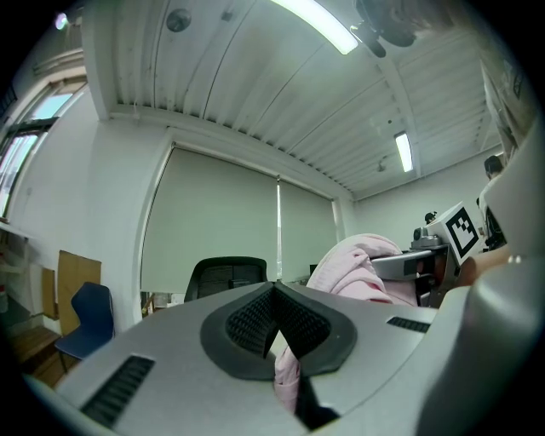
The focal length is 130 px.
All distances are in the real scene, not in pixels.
<question>What is the direct line distance between the spot at pixel 223,108 and the spot at pixel 306,278?</question>
<answer>289 cm</answer>
<question>Need depth of the spot at pixel 271,260 from the camera.</question>
<answer>183 cm</answer>
<question>Need depth of the spot at pixel 174,115 from the camera.</question>
<answer>117 cm</answer>
